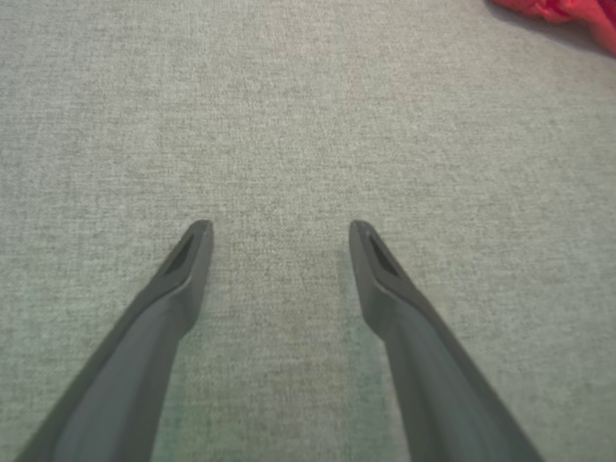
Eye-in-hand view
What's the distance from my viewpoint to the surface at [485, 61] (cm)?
16.3
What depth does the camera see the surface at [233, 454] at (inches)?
3.4
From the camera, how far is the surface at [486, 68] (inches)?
6.3
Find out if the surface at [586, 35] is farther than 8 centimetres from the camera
yep
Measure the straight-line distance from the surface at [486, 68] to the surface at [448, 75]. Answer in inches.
0.9
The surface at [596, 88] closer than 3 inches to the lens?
nope
